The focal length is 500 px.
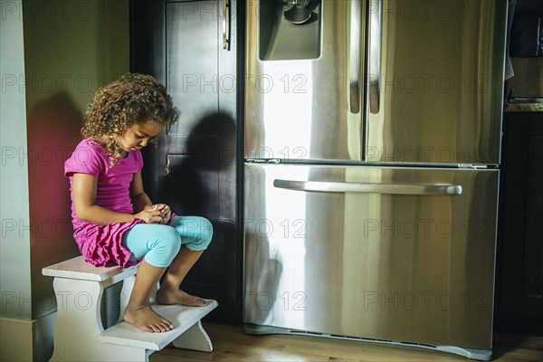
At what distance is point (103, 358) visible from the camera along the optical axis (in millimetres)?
1526

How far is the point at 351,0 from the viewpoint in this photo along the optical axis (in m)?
1.69

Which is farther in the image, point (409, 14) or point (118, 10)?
point (118, 10)

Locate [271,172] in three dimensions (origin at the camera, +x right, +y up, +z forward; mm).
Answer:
(-2, 31, 1822)

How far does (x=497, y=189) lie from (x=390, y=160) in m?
0.36

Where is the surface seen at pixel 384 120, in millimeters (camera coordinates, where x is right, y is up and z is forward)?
(383, 205, 1709)

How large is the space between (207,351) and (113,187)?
661 millimetres

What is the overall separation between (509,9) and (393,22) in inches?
20.8

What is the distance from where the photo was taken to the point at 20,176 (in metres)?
1.58

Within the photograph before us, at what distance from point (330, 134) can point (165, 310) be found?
83 centimetres

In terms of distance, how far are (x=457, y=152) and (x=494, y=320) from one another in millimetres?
792

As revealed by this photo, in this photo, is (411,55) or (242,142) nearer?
(411,55)

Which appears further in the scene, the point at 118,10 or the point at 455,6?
the point at 118,10

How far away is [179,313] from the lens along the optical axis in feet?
5.50

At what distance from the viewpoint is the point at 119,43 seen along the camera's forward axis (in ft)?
6.54

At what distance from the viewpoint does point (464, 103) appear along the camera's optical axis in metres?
1.65

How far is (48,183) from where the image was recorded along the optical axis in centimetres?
166

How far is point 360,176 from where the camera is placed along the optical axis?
173 cm

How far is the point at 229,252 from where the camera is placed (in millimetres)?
2020

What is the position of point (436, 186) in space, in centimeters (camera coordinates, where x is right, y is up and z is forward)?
(55, -2, 166)

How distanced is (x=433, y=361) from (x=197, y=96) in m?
1.30
